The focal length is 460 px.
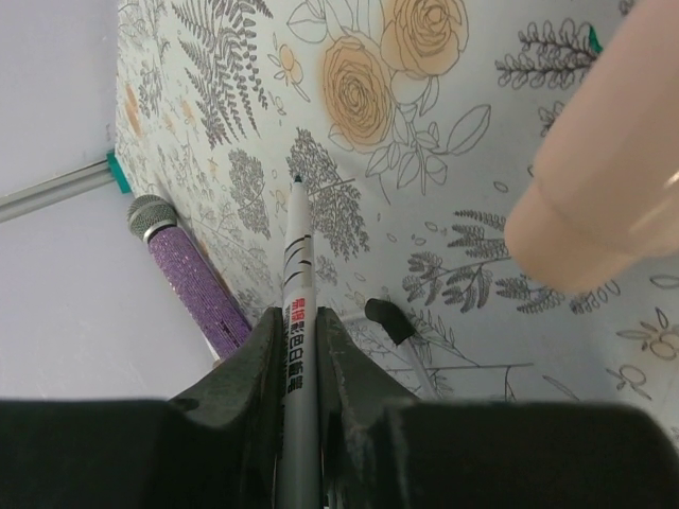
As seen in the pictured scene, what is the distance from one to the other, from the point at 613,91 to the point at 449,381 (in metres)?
0.14

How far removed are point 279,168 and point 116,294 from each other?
0.61 meters

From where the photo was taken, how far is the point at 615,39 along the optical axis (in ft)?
0.25

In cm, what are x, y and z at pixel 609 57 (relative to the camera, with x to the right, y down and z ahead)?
(4.2, -3.1, 7.5)

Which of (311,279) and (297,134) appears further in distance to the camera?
(297,134)

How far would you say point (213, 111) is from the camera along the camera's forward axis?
0.28m

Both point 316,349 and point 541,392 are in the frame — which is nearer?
point 316,349

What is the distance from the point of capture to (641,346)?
4.65 inches

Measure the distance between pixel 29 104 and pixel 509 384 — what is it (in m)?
0.51

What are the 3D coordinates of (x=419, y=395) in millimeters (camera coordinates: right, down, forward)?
(37, 66, 218)

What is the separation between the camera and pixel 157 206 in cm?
44.4

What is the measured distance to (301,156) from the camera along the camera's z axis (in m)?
0.21

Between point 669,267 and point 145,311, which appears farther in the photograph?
point 145,311

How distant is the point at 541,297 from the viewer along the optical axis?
0.14 meters

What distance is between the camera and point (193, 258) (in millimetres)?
439

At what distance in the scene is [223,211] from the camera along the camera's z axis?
1.134ft

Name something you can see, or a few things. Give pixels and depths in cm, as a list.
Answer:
- marker (301, 255): 14.8 cm
- purple microphone (190, 276): 43.4 cm

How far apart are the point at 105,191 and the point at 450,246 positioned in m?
0.74
